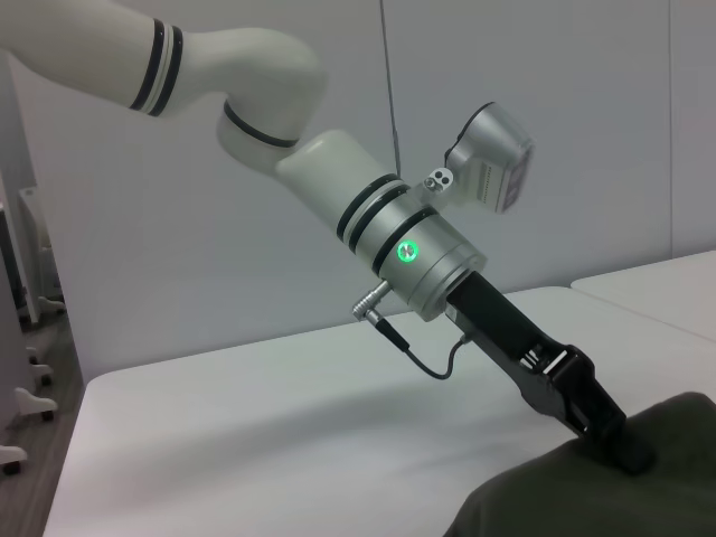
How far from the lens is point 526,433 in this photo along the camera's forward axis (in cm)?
52.3

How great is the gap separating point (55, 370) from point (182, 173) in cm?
210.4

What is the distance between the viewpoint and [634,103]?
2.923 feet

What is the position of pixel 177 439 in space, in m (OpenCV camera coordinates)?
(-0.161, 0.145, 0.585)

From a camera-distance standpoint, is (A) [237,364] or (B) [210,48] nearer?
(B) [210,48]

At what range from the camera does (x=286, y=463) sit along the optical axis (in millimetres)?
520

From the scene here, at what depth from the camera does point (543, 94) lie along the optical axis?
0.853 metres

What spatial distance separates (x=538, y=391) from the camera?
0.428 m

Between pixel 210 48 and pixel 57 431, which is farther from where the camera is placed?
pixel 57 431

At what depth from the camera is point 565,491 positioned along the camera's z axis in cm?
40.0

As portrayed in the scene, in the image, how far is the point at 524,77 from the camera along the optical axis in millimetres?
841

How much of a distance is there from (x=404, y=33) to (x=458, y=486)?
1.751 ft

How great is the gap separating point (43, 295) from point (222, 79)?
112.72 inches

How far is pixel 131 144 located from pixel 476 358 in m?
0.428

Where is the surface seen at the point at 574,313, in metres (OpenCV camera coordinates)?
(0.240, 0.049, 0.777)

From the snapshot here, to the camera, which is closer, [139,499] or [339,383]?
[139,499]

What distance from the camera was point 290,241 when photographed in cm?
80.4

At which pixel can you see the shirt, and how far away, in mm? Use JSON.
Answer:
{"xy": [582, 492], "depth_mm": 399}
